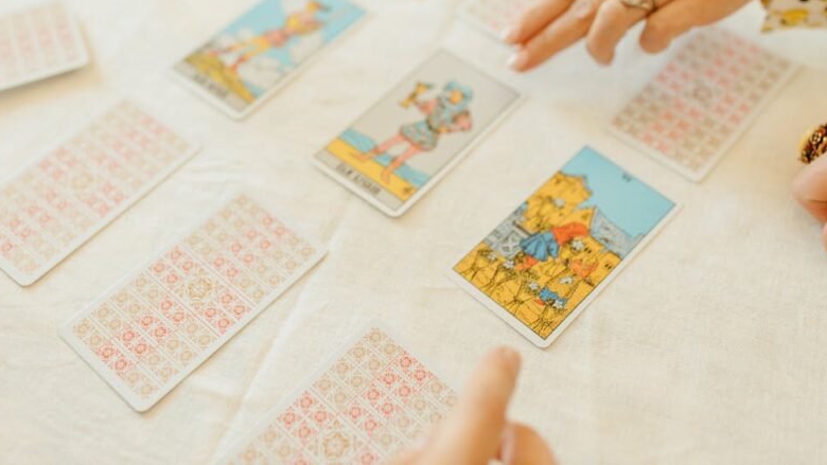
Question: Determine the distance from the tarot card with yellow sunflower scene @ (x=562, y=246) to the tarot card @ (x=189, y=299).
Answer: 0.164 metres

